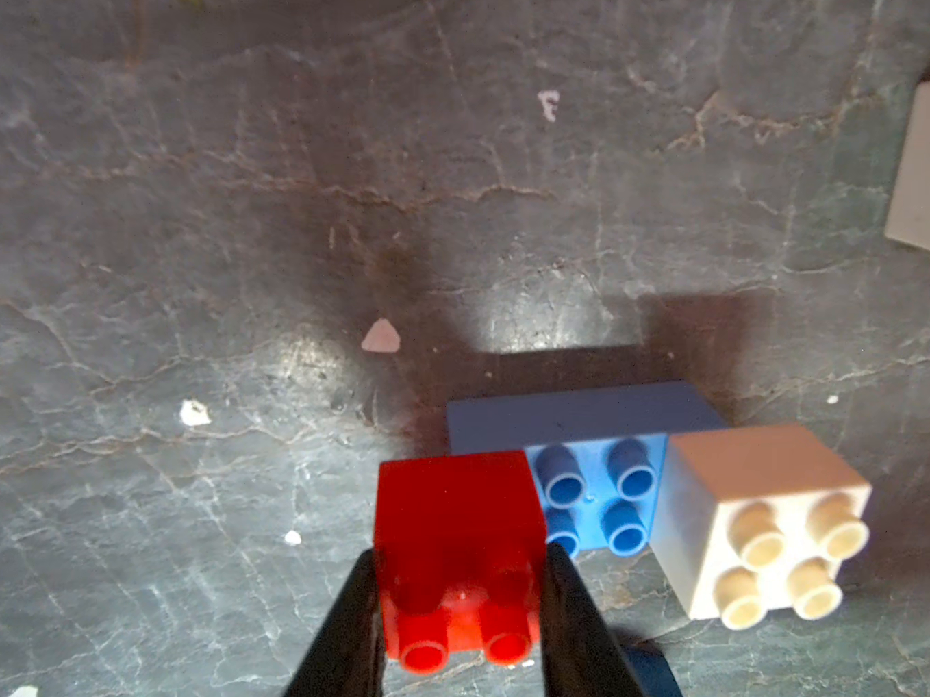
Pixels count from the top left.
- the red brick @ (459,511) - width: 30mm
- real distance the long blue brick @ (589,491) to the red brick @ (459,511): 35mm
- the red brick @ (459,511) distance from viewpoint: 87mm
